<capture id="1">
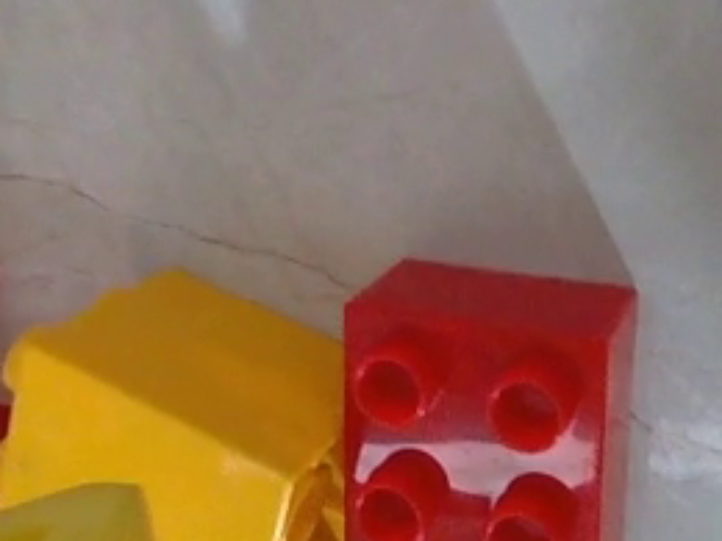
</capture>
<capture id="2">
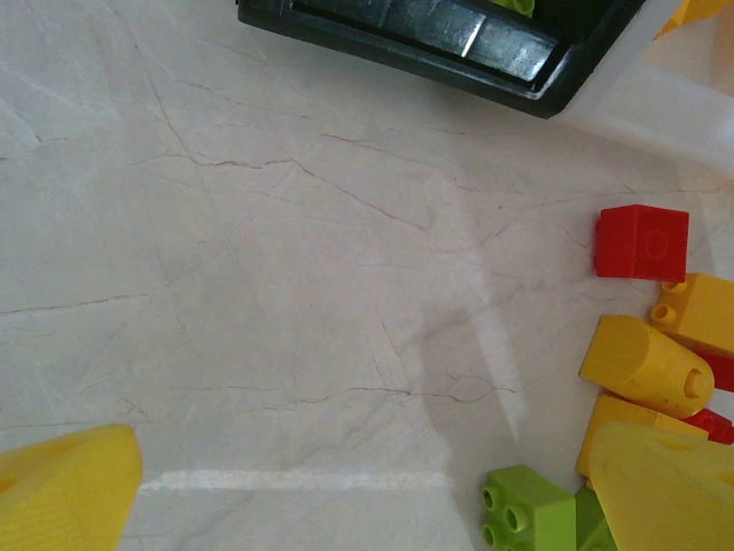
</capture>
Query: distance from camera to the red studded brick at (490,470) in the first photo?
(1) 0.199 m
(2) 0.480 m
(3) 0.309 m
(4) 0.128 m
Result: 4
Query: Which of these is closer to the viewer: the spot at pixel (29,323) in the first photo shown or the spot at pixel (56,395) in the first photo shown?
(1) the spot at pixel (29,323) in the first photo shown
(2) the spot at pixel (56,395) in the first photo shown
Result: 2
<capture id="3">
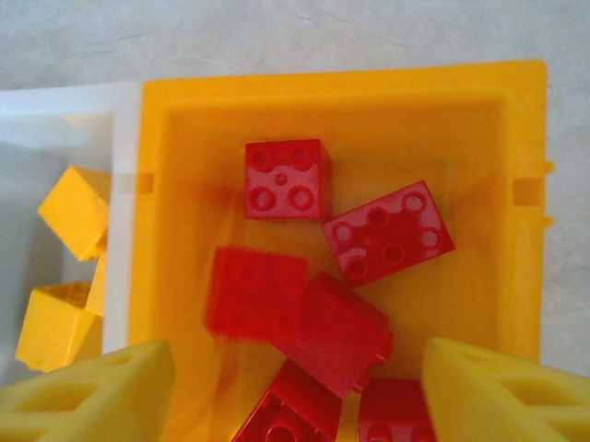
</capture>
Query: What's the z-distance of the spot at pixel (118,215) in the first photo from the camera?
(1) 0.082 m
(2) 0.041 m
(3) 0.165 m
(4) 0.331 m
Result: 3
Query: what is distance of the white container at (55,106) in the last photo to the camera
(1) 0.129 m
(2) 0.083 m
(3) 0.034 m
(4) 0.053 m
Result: 1
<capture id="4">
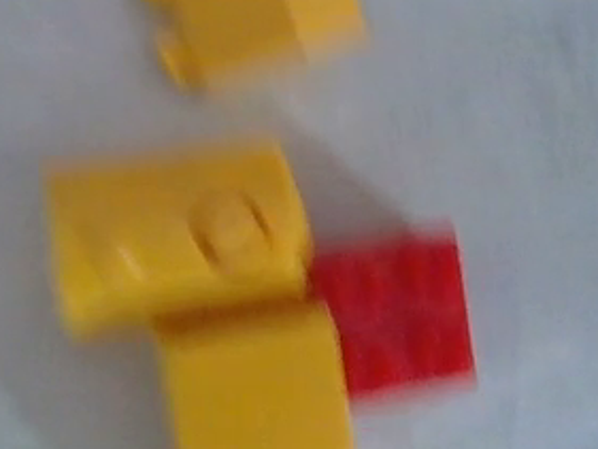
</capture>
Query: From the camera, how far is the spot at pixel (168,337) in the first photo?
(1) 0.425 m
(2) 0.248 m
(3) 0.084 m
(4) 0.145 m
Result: 4
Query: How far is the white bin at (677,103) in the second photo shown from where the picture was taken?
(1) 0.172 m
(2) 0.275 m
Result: 1
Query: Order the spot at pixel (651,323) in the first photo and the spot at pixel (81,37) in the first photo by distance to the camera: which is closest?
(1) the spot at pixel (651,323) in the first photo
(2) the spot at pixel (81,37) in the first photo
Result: 1
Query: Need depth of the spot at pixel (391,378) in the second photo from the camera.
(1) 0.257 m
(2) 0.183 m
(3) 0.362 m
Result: 2
